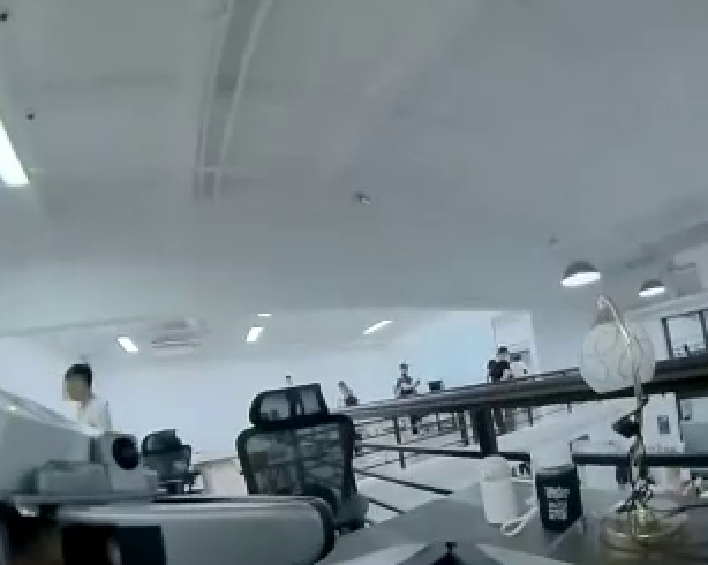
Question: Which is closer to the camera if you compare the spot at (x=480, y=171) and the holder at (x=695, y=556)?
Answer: The holder at (x=695, y=556) is closest.

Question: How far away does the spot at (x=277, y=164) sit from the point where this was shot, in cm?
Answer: 359.4 cm, roughly.

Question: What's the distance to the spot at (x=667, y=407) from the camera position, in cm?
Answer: I'd estimate 417.3 cm.

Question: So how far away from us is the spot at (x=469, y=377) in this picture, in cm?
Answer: Looks like 486.7 cm.

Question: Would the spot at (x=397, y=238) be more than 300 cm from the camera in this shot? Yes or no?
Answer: yes

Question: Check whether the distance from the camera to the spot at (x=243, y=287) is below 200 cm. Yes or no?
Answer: no

